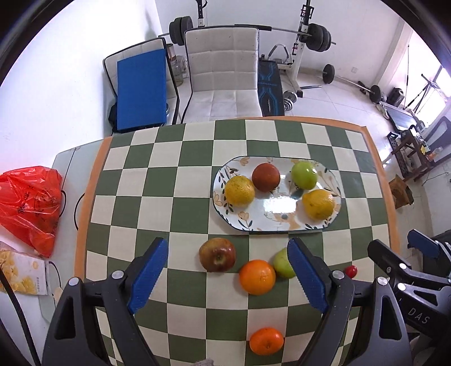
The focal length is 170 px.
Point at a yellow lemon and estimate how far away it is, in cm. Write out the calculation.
Position in the image: (240, 192)
Endpoints: (239, 175), (239, 206)
Size in the image = 206 - 175 = 31 px
Actual size ≈ 5.5 cm
Distance = focal length × actual size / size in the image = 170 × 5.5 / 31 = 30.2 cm
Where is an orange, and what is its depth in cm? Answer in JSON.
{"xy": [257, 275], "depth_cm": 25.7}
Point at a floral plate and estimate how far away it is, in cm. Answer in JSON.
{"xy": [276, 211], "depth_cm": 33.7}
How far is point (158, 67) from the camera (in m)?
0.679
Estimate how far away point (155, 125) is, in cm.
82.8
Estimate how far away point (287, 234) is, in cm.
32.7
